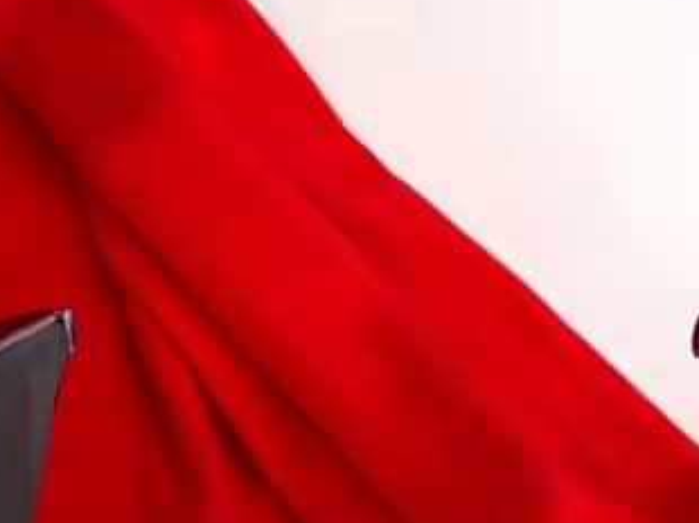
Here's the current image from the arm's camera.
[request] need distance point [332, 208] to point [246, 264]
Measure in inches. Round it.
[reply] 1
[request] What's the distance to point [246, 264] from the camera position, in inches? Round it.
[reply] 6
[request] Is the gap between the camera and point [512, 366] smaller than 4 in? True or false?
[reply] false
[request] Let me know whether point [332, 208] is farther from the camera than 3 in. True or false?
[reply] true
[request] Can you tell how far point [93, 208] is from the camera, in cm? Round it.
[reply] 16
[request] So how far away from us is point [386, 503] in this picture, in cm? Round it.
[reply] 13
